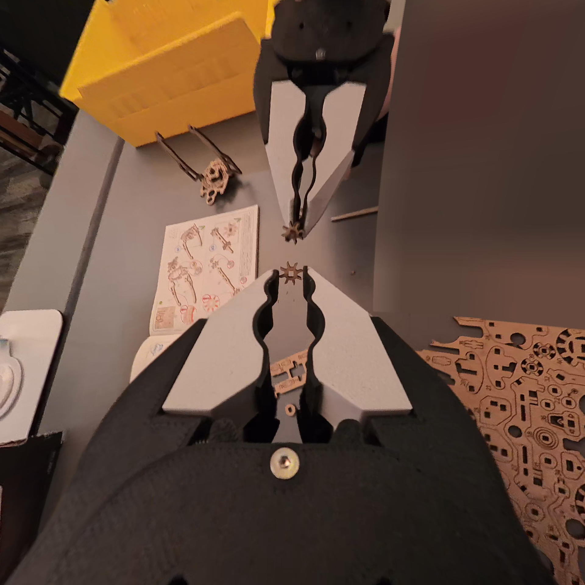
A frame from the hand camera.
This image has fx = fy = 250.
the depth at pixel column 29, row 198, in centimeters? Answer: ~200.0cm
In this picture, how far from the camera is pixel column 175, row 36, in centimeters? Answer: ~42.8cm
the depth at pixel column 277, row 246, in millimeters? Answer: ~282mm
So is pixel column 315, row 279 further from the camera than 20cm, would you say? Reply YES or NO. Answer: NO
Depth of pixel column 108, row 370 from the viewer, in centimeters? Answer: ~30.6cm
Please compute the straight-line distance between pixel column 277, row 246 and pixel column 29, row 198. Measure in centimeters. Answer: ~282.7cm
